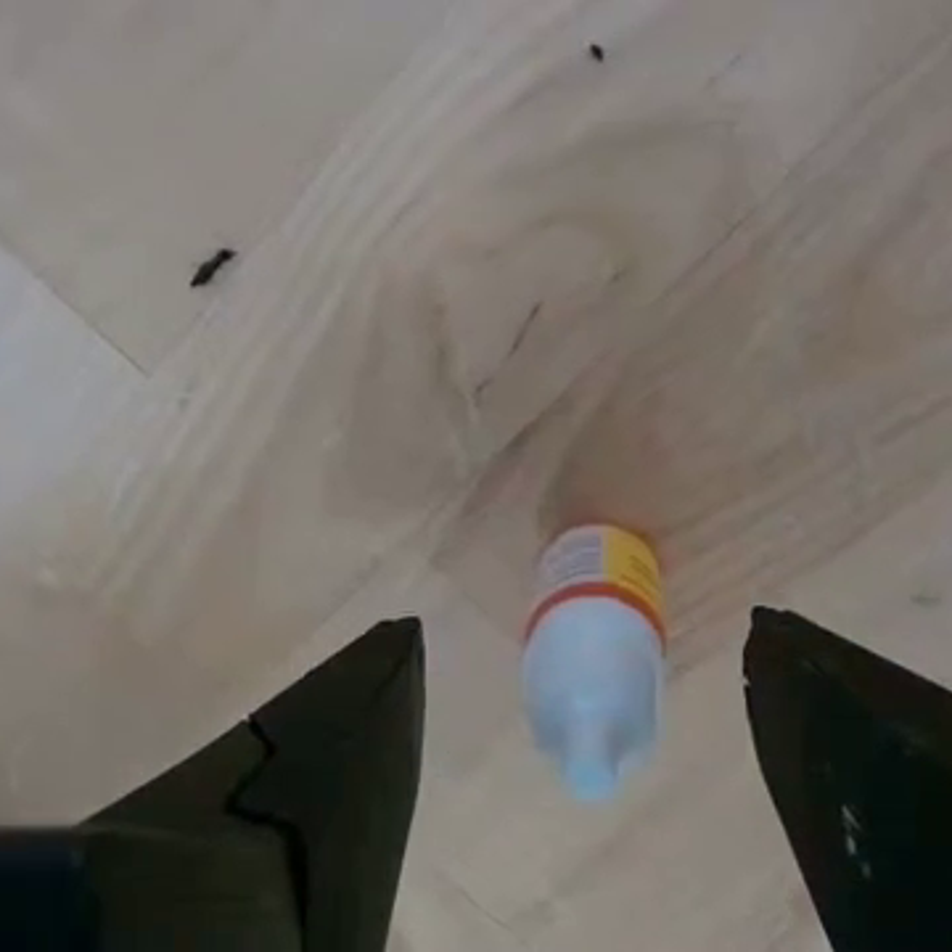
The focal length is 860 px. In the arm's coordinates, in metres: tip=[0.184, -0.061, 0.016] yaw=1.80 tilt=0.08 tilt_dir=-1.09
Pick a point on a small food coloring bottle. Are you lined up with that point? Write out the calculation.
Small food coloring bottle: at (596, 635)
Where the gripper would land: (578, 634)
Gap right in the picture ~ 0.002 m
Gap up in the picture ~ 0.000 m
Picture right, in the arm's axes = (cos(yaw), sin(yaw)) = (cos(1.80), sin(1.80)) = (-0.227, 0.974)
Picture up, in the arm's axes = (-sin(yaw), cos(yaw)) = (-0.974, -0.227)
Move = gap right * picture right + gap up * picture up = 0.002 * (-0.227, 0.974) + 0.000 * (-0.974, -0.227) = (0.000, 0.002) m
New position = tip + move = (0.184, -0.061) + (0.000, 0.002) = (0.184, -0.059) m
Distance to move = sqrt(0.000**2 + 0.002**2) = 0.002 m
Lined up (within 0.02 m)? 0.002 < 0.02, so yes
